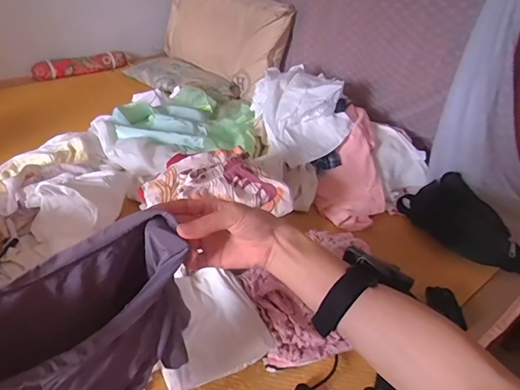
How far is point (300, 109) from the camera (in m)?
1.17
